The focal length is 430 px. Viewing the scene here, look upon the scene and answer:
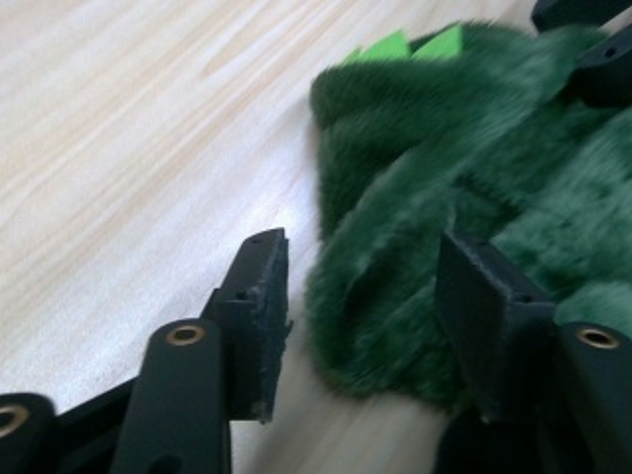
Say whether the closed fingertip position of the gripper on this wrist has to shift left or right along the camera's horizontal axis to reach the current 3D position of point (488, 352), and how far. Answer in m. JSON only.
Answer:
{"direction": "right", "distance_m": 0.018}

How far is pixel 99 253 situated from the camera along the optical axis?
12.9 cm

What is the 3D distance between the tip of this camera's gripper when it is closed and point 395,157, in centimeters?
3.1

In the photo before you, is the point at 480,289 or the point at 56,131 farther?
the point at 56,131

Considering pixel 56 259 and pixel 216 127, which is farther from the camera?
pixel 216 127

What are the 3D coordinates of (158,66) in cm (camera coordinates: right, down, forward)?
(-5.8, -6.3, 16.0)

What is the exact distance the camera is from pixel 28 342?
4.62 inches

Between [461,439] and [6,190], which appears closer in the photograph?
[461,439]

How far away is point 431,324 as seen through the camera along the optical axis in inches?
3.81

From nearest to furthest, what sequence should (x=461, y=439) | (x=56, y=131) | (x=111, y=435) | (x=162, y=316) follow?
1. (x=111, y=435)
2. (x=461, y=439)
3. (x=162, y=316)
4. (x=56, y=131)

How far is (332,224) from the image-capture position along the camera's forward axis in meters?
0.131

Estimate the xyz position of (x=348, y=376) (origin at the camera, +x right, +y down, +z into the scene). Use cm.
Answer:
(0.9, 3.7, 11.2)

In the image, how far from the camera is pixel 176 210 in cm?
13.6

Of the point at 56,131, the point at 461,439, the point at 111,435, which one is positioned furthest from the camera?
the point at 56,131

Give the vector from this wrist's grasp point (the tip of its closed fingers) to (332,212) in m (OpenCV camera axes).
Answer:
(-0.007, -0.015, 0.017)

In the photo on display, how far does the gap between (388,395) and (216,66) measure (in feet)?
0.425

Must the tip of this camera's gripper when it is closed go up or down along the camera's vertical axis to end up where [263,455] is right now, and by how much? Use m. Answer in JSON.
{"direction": "down", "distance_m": 0.048}

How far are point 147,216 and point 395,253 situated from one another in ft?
0.262

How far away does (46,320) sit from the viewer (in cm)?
12.0

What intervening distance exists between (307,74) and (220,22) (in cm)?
4.3

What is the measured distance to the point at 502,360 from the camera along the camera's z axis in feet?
0.230

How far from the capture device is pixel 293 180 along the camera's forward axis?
142 millimetres

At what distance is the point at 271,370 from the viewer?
8.1 cm

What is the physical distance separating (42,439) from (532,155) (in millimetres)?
129

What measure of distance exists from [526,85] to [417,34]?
0.084 meters

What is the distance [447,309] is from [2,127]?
153mm

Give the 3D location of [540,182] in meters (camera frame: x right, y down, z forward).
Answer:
(0.062, -0.015, 0.117)
